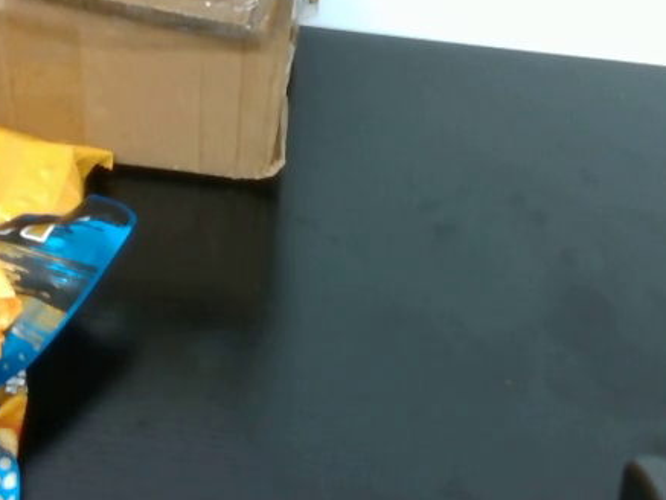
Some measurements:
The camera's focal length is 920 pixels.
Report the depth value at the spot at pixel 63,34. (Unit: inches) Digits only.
16.3

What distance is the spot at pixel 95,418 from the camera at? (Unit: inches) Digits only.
13.9

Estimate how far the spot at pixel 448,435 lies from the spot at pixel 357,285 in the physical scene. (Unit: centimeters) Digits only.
9.0

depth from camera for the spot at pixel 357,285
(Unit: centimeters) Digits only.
43.0

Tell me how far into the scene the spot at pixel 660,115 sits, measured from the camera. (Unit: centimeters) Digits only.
58.3

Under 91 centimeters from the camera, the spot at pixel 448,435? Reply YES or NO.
YES

